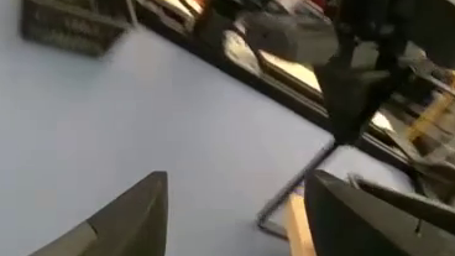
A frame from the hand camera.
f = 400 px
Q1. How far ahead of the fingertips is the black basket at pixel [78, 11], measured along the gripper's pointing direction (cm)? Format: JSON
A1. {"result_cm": 28.5}

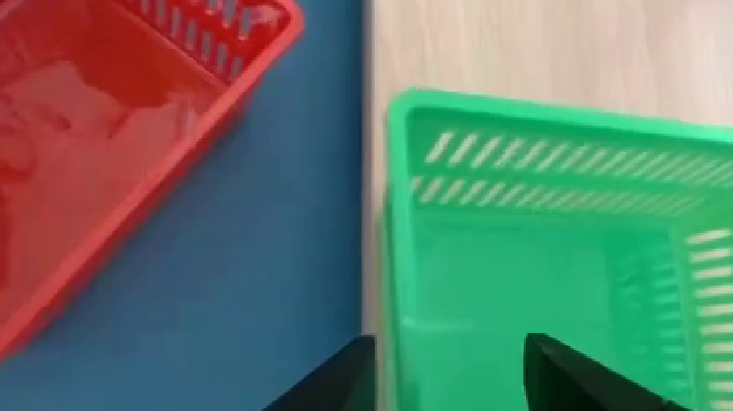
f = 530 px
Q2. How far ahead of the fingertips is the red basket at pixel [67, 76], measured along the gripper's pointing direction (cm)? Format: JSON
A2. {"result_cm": 11.7}

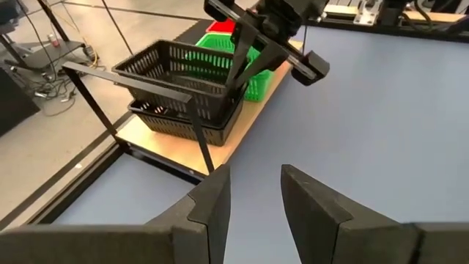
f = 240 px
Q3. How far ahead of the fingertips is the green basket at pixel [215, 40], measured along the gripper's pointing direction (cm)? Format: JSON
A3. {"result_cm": 42.8}

